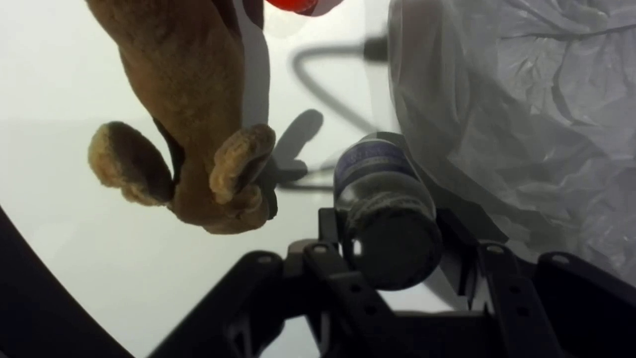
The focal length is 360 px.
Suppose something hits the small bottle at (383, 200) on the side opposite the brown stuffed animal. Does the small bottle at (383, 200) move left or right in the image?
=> left
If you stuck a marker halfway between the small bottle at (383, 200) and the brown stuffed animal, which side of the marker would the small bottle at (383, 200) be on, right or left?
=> right
